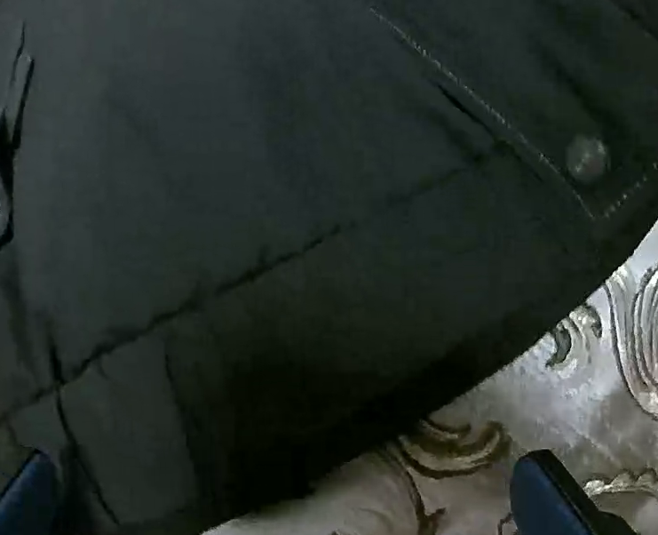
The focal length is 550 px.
the spot at [417, 520] z-depth: 14.0 centimeters
more distant: the spot at [567, 528] or the spot at [181, 301]: the spot at [181, 301]
lens-to-spot at [558, 95] distance: 13.1 centimeters
dist the spot at [67, 426] to the spot at [181, 301]: 3.9 centimeters
spatial distance the spot at [567, 528] to the spot at [12, 209]: 15.8 centimeters
